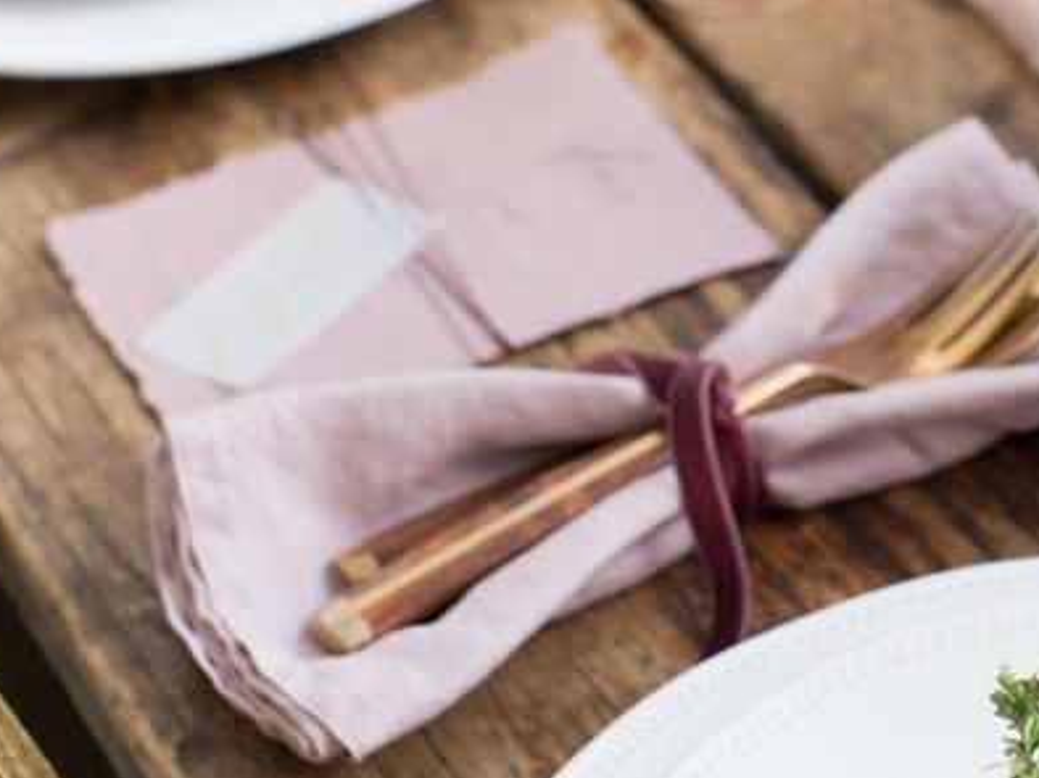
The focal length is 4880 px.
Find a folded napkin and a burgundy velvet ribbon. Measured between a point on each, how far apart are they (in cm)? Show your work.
Folded napkin: at (481, 428), depth ≈ 118.3 cm
Burgundy velvet ribbon: at (705, 473), depth ≈ 115.4 cm
Gap in the image plane ≈ 5.6 cm
Depth gap = 118.3 - 115.4 = 2.9 cm
Distance = sqrt(gap in the image plane^2 + depth gap^2) = sqrt(5.6^2 + 2.9^2) = 6.3 cm
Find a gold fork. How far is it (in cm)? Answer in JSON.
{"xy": [597, 473], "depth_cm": 117.6}
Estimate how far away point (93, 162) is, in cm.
132.3
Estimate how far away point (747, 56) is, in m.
1.339
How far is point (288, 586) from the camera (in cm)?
115.8
